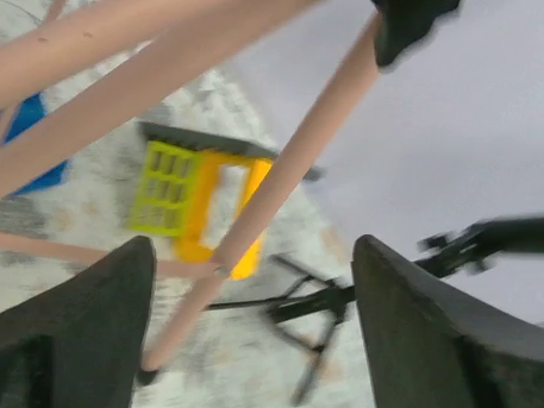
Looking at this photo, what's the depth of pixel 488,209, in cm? 71.0 centimetres
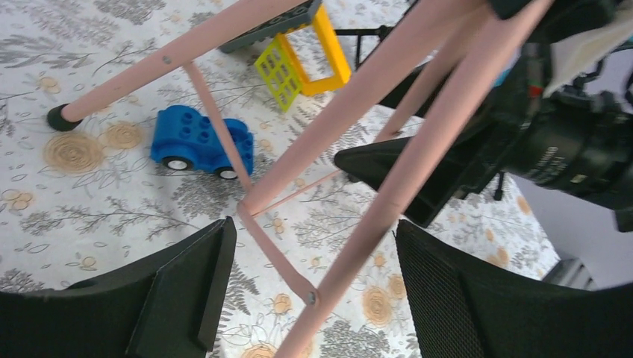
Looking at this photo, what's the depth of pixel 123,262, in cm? 24.9 centimetres
